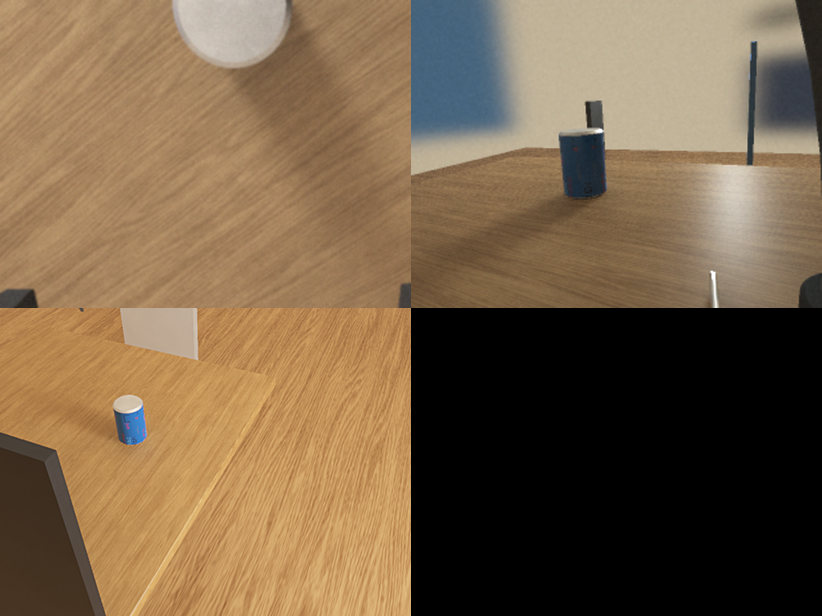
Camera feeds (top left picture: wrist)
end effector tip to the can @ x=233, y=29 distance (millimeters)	231
